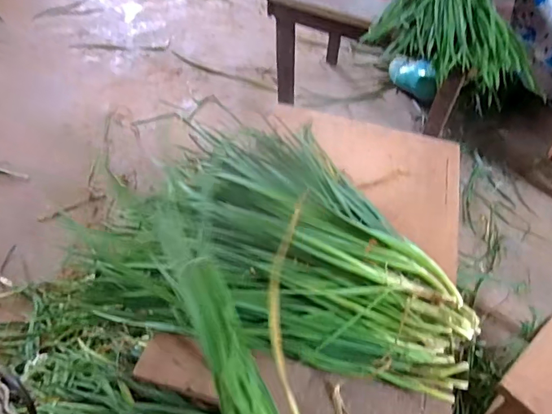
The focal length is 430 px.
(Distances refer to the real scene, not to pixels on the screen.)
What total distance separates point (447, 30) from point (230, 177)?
1.850ft

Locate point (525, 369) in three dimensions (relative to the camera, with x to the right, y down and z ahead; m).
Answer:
(0.267, 0.174, 0.435)

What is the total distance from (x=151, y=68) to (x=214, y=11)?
492mm

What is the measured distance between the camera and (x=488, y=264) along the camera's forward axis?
102.8 centimetres

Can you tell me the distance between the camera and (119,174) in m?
1.200

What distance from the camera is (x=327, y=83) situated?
1562 mm

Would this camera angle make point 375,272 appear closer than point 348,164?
Yes

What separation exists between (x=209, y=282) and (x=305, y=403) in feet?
0.580

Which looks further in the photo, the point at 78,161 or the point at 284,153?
the point at 78,161

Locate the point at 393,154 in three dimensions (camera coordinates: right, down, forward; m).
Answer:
(0.208, -0.091, 0.752)

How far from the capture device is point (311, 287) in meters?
0.493

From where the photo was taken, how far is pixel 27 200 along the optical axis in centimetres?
113.1

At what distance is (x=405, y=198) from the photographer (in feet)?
2.233

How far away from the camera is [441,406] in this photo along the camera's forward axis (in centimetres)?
45.3

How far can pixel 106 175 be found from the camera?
120.2 cm

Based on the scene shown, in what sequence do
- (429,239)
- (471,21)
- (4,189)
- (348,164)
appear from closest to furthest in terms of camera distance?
(429,239), (348,164), (471,21), (4,189)

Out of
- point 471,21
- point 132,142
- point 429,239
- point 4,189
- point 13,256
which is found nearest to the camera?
point 429,239

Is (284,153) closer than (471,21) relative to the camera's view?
Yes

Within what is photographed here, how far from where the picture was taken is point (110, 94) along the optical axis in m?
1.446

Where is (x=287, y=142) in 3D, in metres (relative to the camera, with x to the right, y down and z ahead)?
(0.023, -0.110, 0.755)

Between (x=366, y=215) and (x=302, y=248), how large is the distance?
11.7cm

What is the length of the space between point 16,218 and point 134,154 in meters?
0.332

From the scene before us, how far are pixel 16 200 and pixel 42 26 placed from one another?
960 millimetres
